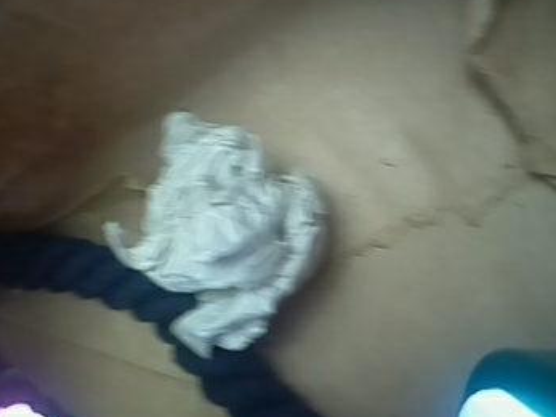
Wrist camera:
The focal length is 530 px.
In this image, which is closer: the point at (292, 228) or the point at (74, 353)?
the point at (292, 228)
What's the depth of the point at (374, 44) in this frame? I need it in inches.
7.2 in
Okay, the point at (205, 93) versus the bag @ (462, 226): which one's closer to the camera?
the bag @ (462, 226)
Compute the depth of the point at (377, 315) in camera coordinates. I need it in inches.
6.4 in
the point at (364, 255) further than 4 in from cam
yes
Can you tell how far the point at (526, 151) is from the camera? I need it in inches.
6.4 in
